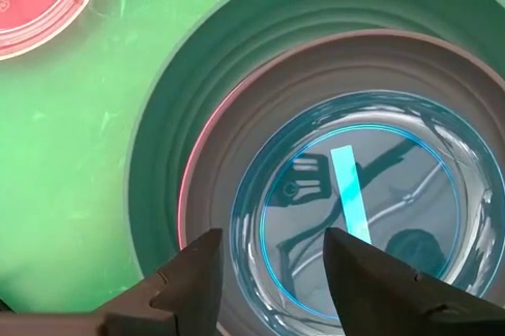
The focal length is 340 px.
If a hand at the photo's centre retreats from the small translucent cyan plate @ (x=361, y=216), does it go right or left?
left
For someone facing the lens head-on, which arm, right or left, would have to reach across their body to touch the small translucent cyan plate @ (x=361, y=216)?
right
